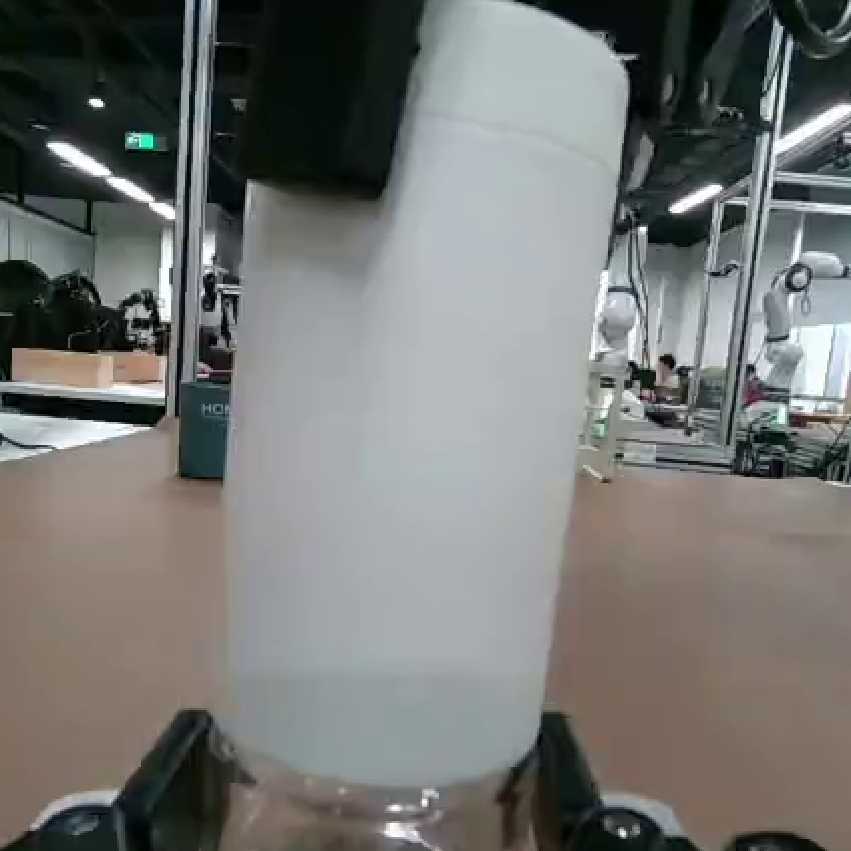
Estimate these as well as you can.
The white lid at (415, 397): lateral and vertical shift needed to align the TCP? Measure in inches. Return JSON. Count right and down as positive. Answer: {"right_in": 0.3, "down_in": -2.7}
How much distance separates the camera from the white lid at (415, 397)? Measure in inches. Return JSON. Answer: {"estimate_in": 4.4}
